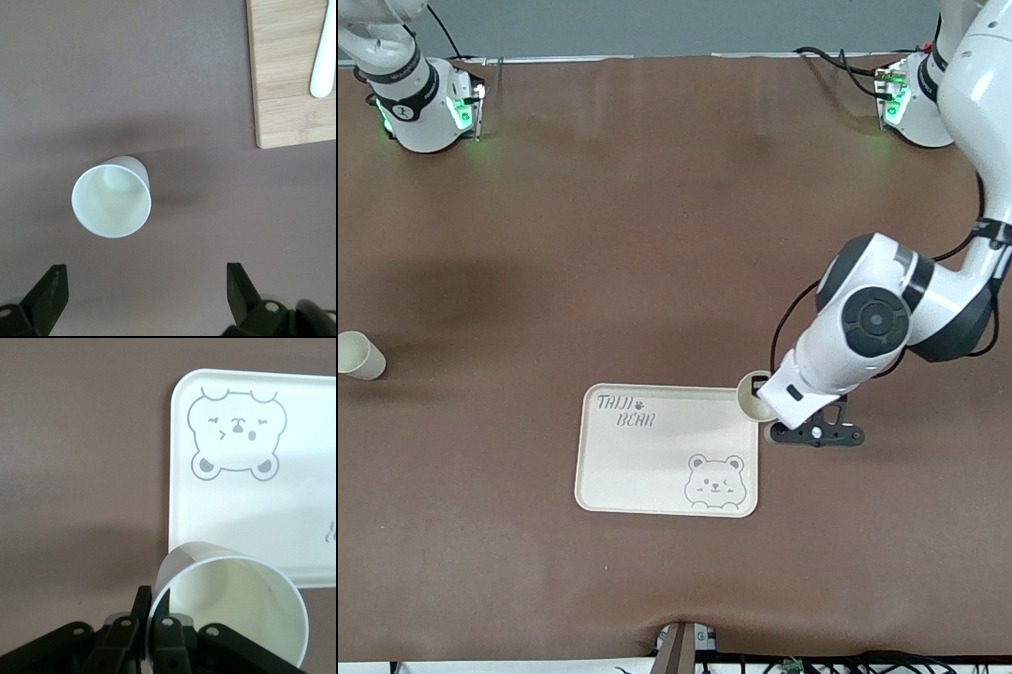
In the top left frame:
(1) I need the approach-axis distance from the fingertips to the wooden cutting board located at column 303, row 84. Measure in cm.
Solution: 14 cm
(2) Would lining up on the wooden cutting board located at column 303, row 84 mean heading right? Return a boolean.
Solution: true
